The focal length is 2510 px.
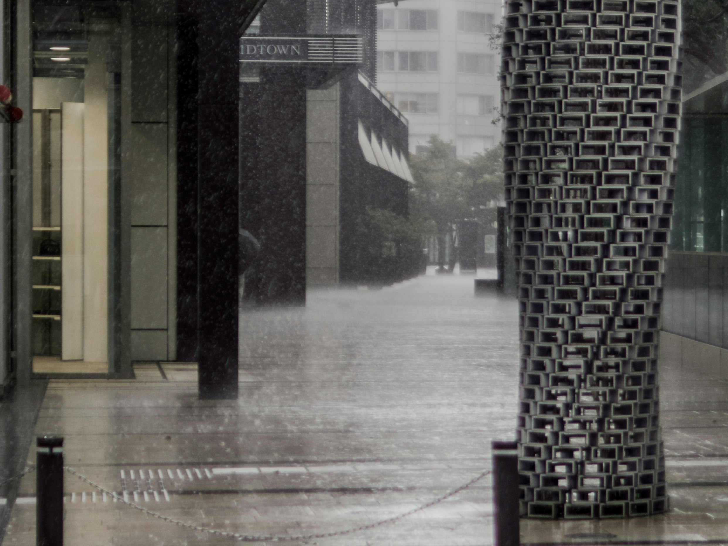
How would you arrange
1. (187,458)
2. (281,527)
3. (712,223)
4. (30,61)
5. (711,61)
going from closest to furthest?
(281,527)
(187,458)
(30,61)
(712,223)
(711,61)

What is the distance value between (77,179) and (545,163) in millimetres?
15740

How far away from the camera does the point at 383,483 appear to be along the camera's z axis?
17.6 m

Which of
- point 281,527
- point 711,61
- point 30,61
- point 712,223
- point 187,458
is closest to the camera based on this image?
point 281,527

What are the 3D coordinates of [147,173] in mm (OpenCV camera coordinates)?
(-2864, -1316, 33180)

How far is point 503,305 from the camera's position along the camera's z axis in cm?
6594

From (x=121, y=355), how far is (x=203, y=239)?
3.61m

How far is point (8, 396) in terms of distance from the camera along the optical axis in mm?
26487

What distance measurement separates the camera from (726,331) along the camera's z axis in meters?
30.6

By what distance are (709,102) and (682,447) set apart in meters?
13.6

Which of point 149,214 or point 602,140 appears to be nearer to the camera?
point 602,140

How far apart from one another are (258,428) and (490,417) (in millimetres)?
2754

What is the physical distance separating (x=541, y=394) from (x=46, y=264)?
16.6 m

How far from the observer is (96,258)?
30405mm

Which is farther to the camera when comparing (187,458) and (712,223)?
(712,223)

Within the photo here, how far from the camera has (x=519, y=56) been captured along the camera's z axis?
15.6 meters

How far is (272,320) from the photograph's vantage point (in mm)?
52536

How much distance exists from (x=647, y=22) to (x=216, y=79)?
38.6 feet

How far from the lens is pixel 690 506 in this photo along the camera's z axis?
16142 millimetres

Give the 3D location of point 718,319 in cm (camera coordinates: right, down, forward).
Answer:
(439, 57, 3118)

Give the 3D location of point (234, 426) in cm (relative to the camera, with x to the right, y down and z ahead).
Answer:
(-117, 139, 2279)

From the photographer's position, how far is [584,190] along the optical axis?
603 inches

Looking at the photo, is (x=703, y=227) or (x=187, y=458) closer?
(x=187, y=458)
